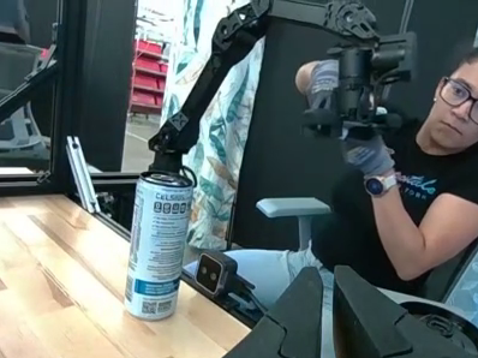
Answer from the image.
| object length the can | 0.163 metres. |
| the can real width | 0.054 metres. |
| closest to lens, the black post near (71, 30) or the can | The can. |
